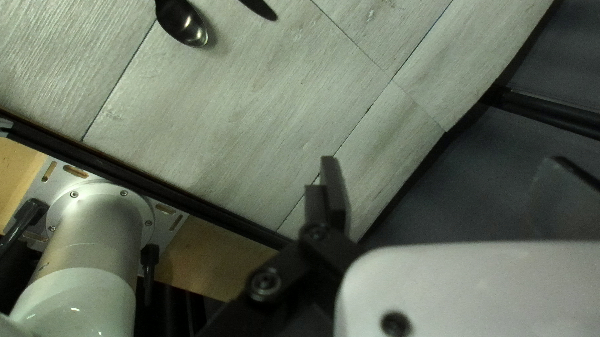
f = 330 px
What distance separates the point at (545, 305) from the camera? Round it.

about 0.07 meters

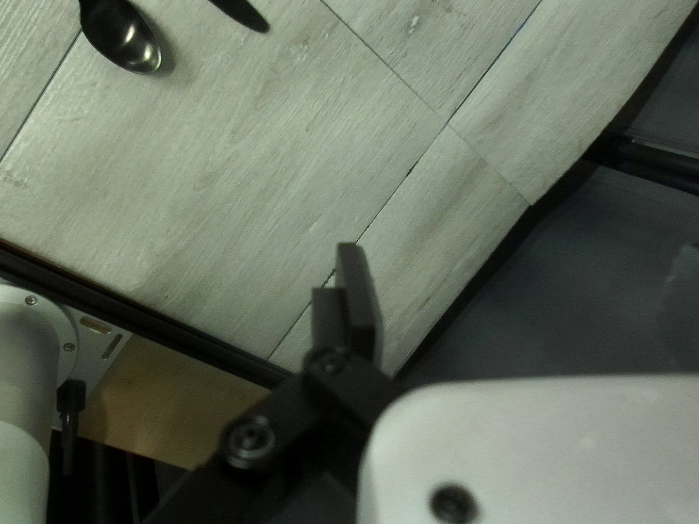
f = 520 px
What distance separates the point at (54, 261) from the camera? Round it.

about 0.42 meters

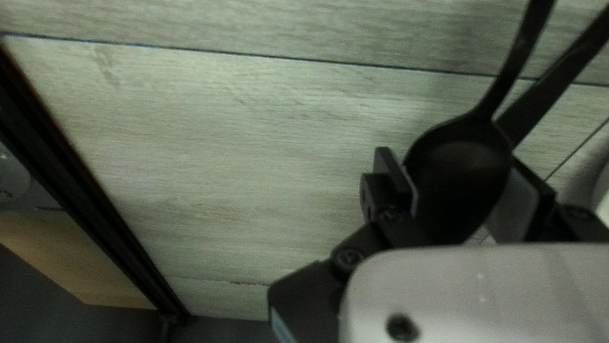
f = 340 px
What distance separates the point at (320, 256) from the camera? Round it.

about 0.33 meters

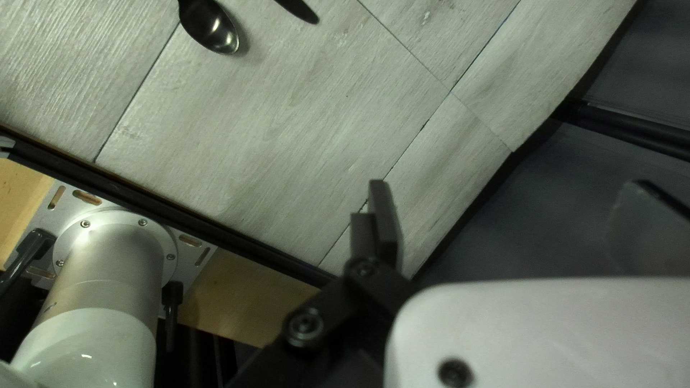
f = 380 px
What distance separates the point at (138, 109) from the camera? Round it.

about 0.40 meters

